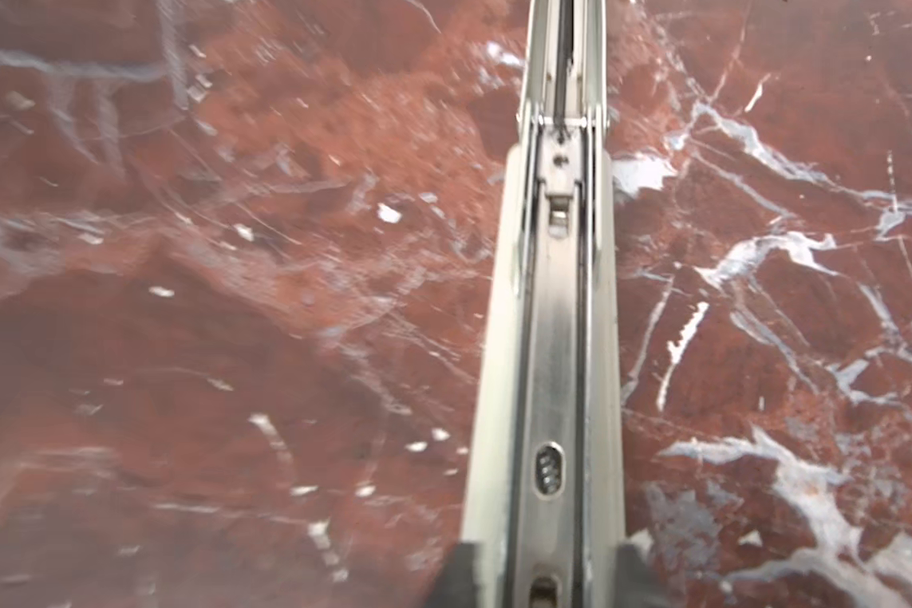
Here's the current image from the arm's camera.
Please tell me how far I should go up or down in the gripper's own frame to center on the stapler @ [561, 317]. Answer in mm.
up: 24 millimeters

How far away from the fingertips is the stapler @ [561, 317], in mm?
46 millimeters

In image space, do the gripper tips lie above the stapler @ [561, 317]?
no

